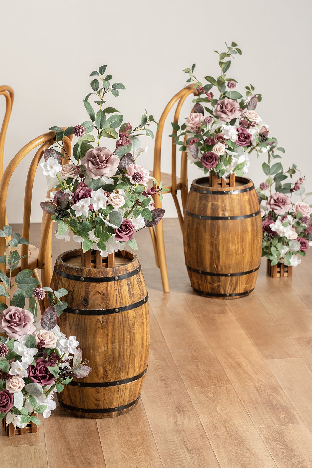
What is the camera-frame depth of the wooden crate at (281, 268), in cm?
469.5
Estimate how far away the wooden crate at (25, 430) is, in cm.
349.2
